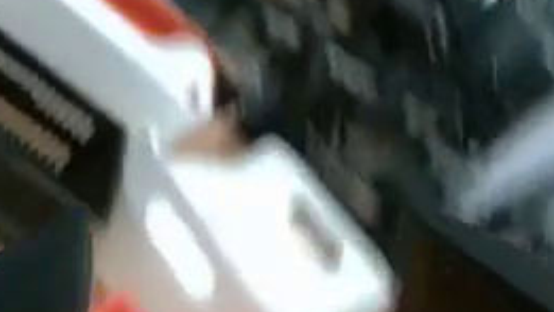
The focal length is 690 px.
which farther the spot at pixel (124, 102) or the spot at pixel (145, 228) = The spot at pixel (124, 102)
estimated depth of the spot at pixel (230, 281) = 39.3 centimeters
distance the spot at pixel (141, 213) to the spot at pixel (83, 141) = 7.8 centimeters
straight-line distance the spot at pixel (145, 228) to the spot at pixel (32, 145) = 9.9 centimeters
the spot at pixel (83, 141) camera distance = 43.5 centimeters
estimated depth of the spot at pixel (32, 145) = 42.1 centimeters
